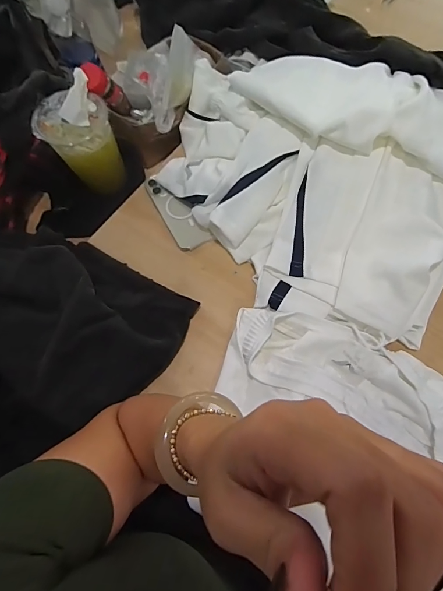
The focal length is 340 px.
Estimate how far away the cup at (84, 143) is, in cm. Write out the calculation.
Edge pixels: (43, 100), (125, 181)
Real span ≈ 20.7 cm
Apparent span = √((125 − 43)² + (181 − 100)²) = 115 px
Distance = focal length × real span ÷ apparent span = 340 × 20.7 ÷ 115 = 61.2 cm
